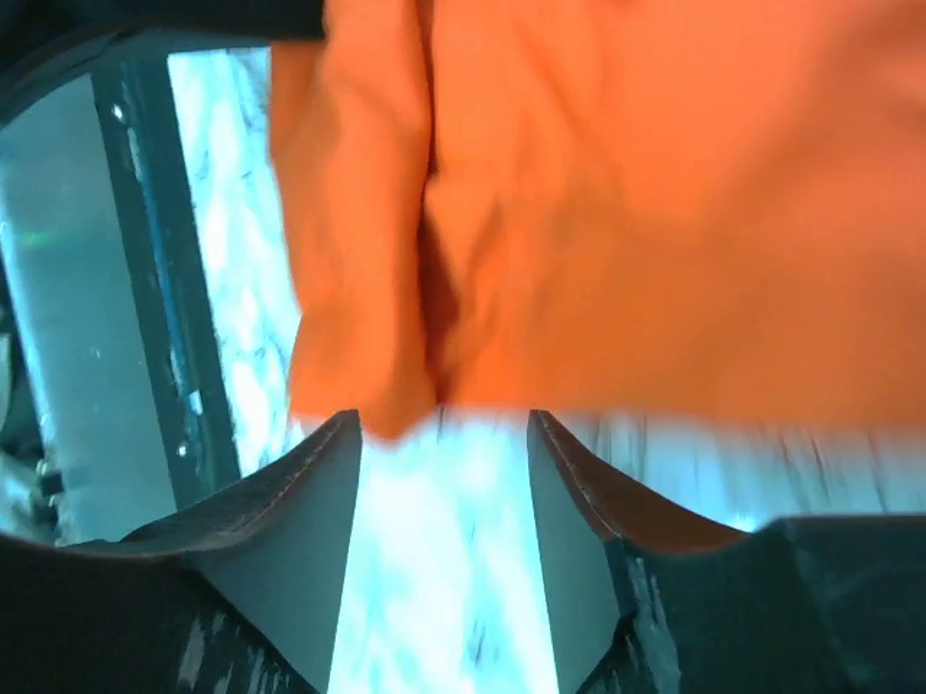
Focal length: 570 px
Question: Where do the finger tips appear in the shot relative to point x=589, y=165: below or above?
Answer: below

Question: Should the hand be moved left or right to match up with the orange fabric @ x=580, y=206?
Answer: right

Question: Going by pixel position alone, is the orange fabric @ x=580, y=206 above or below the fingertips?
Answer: above

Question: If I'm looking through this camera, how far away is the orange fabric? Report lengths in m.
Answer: roughly 0.173 m

